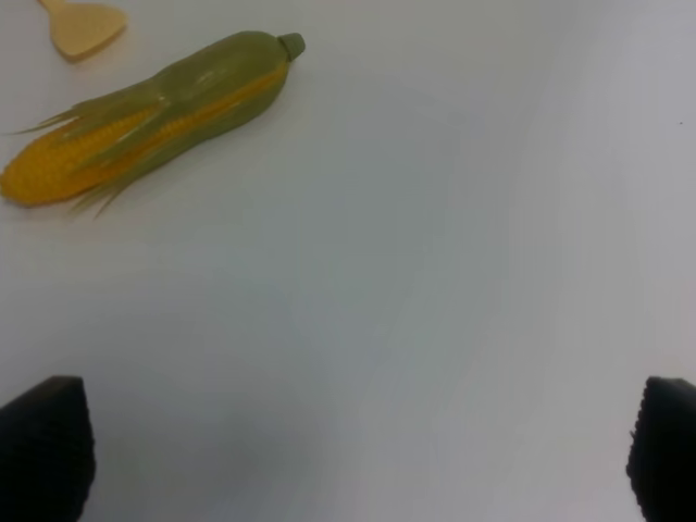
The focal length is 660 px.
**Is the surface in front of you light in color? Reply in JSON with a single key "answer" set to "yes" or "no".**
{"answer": "yes"}

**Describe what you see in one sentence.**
A toy-like ear of corn with green husks lies on a pale, smooth surface near part of a light-colored wooden-looking utensil, with two dark gripper fingers at the lower corners.

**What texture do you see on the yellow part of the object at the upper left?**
Bumpy rows of kernels

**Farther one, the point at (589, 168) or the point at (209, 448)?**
The point at (589, 168)

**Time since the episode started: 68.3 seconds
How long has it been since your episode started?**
68.3 seconds

